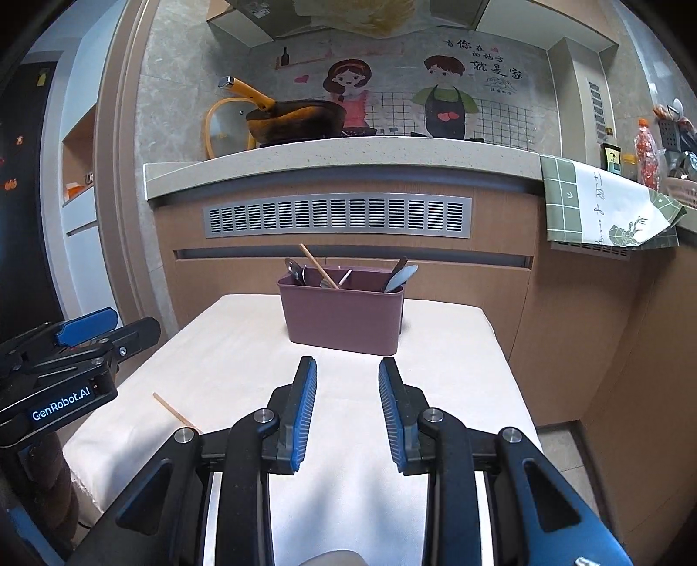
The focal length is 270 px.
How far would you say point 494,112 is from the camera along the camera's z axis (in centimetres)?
76.2

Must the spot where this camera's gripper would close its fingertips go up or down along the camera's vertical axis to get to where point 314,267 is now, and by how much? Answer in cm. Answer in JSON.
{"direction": "up", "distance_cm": 8.2}

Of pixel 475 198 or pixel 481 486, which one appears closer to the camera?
pixel 481 486

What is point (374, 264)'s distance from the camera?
1.756ft

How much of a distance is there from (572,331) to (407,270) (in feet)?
1.671

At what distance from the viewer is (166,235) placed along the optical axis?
608 millimetres

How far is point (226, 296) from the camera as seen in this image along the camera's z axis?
60.9cm

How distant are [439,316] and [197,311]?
635mm

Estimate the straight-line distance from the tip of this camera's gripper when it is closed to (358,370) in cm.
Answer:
24.3

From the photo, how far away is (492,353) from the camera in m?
0.370

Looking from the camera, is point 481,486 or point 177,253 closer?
point 481,486

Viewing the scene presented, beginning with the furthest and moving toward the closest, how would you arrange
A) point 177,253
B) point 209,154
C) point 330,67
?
point 330,67
point 209,154
point 177,253

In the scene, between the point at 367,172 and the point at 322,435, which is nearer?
the point at 322,435

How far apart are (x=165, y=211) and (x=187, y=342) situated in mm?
401

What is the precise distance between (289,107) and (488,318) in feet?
2.310

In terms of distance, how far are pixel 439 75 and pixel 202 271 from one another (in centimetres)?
110.2

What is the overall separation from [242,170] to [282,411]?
0.531 m

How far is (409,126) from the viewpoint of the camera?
869mm

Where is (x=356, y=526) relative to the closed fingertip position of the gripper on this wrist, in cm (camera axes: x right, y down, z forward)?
(0.7, 15.7, 3.3)

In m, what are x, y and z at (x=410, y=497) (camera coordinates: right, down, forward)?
(0.057, 0.181, 0.185)

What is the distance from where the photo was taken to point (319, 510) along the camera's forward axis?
0.177 metres

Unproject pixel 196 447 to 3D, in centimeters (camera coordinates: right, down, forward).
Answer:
(-4.5, 4.5, 6.1)

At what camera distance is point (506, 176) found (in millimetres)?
406

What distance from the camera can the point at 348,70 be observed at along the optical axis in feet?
2.644

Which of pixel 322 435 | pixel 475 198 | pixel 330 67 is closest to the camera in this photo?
pixel 322 435

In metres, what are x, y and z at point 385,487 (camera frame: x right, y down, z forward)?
(0.035, 0.176, 0.198)

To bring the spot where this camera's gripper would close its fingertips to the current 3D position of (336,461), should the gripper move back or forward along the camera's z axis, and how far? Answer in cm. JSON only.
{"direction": "forward", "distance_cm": 9.8}
